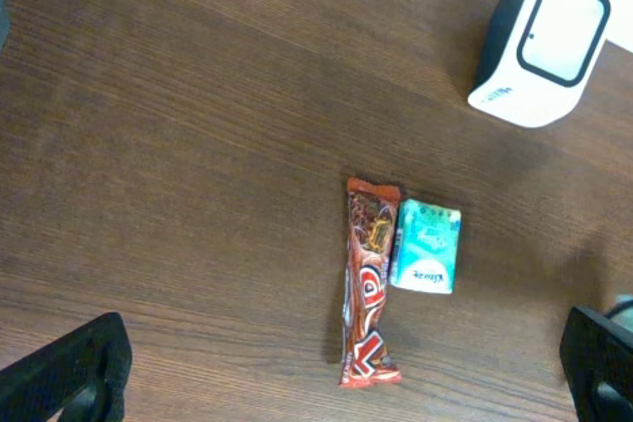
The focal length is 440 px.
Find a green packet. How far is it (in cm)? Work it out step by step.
Position in the image: (430, 223)
Opposite edges: (420, 289), (430, 205)
Span in pixels = sqrt((430 - 420)^2 + (289 - 205)^2) = 85 px
Actual span ≈ 7.3 cm
Distance from the camera = focal length * actual span / span in pixels = 440 * 7.3 / 85 = 37.8 cm
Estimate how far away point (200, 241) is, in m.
0.356
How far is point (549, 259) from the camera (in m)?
0.455
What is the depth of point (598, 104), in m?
0.496
